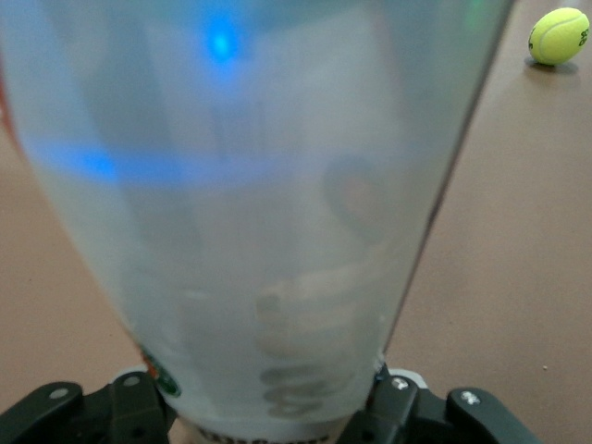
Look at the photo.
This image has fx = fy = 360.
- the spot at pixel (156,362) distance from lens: 14 centimetres
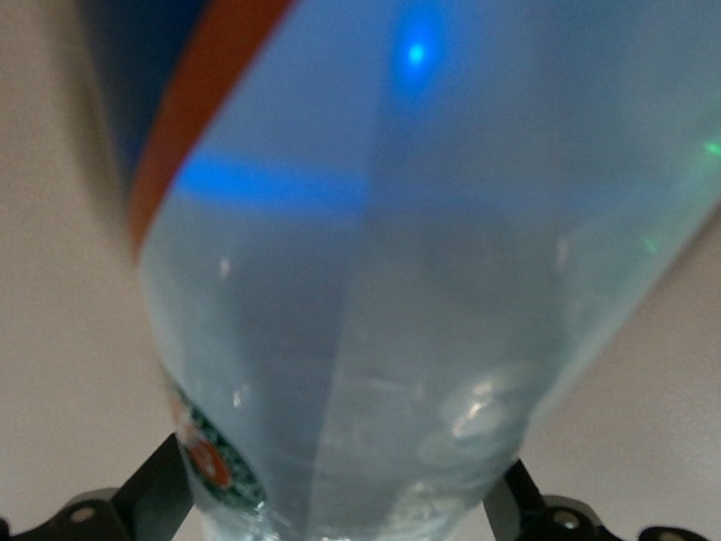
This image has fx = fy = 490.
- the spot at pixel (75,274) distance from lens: 15 centimetres
